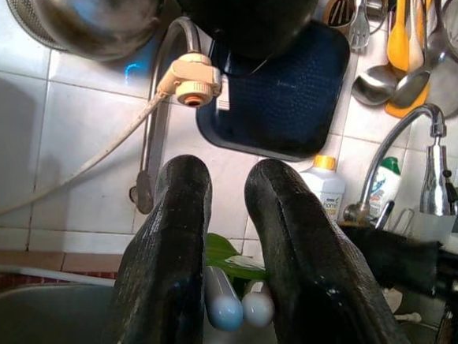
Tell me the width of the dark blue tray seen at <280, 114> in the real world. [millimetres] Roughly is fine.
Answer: Roughly 270mm.
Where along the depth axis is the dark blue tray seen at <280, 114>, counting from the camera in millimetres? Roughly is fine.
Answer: Its depth is about 567mm.
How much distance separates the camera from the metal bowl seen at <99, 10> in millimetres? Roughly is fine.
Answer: Depth: 392mm.
